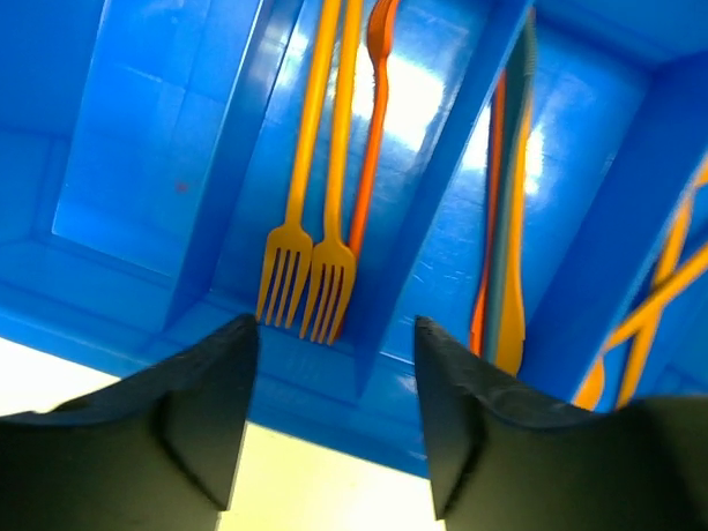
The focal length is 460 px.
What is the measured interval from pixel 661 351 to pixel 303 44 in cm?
23.9

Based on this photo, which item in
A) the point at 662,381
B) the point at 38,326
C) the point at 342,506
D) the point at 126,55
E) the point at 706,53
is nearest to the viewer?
the point at 38,326

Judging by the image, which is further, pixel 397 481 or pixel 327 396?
pixel 397 481

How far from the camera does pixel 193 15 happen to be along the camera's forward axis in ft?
0.657

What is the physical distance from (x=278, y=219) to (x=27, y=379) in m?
0.166

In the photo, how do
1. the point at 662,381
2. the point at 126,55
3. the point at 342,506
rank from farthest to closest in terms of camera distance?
the point at 342,506 > the point at 662,381 > the point at 126,55

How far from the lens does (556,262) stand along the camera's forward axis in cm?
22.7

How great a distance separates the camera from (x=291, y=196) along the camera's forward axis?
0.214 metres

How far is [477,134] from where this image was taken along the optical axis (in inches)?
8.41

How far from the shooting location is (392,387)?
0.200 m

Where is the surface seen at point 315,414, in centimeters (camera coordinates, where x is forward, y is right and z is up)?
(16.0, -1.4, -5.3)

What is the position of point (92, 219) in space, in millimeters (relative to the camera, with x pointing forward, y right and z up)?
(219, -127, 22)

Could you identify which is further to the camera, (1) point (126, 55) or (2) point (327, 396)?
(1) point (126, 55)

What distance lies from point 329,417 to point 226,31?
0.170 metres

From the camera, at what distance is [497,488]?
0.207ft

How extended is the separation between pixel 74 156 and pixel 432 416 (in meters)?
0.203

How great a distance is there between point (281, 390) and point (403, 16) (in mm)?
167

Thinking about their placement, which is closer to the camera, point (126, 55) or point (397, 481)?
point (126, 55)

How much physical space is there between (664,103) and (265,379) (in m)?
0.203

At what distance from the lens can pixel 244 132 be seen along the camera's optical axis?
0.188m

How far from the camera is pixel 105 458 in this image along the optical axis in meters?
0.059

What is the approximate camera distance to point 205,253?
19.9 cm

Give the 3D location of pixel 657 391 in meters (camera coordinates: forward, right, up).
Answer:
(0.240, 0.163, -0.068)
